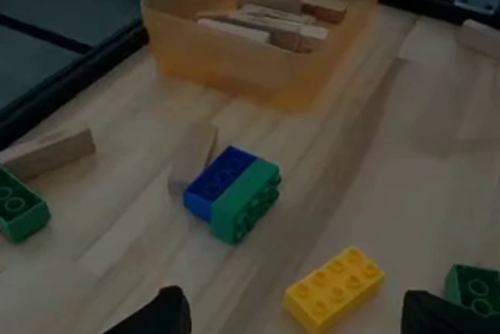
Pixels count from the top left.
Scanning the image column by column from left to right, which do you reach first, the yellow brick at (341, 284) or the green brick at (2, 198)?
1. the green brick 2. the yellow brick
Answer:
1
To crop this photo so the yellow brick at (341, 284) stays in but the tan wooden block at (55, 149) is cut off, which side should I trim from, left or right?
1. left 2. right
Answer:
1
